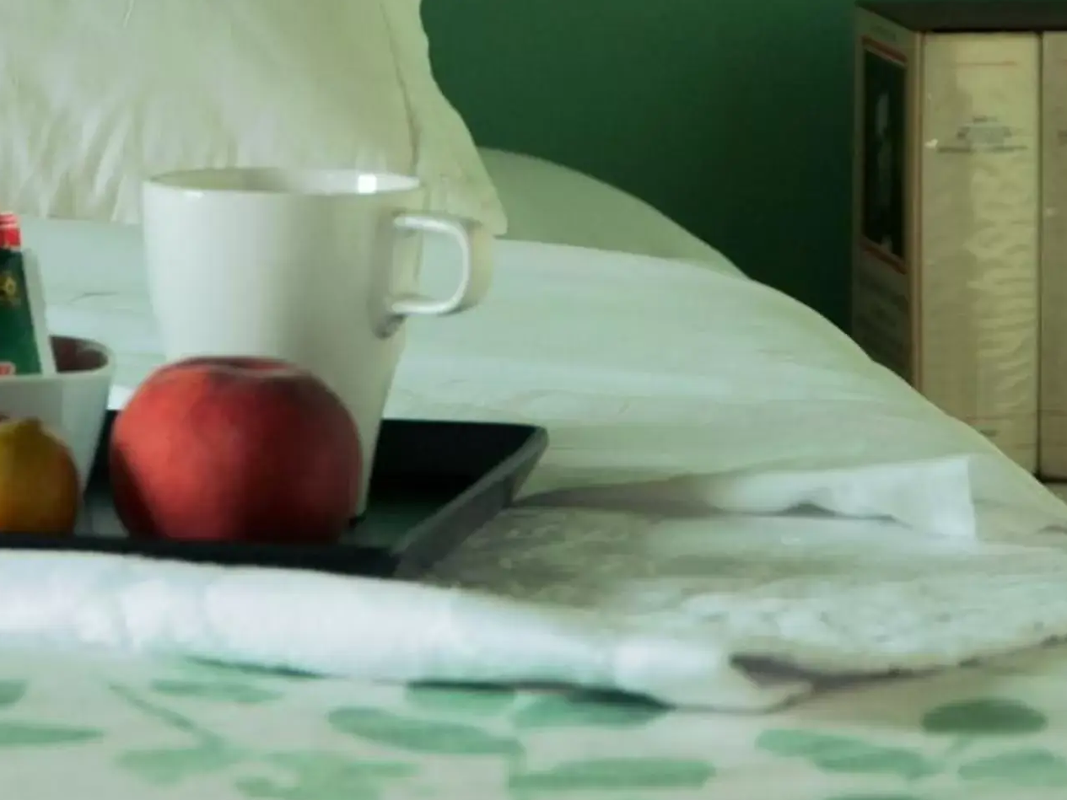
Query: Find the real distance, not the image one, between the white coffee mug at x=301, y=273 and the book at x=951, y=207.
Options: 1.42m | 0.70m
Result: 0.70m
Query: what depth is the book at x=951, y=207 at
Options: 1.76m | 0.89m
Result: 1.76m
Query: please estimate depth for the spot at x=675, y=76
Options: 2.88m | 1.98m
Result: 1.98m
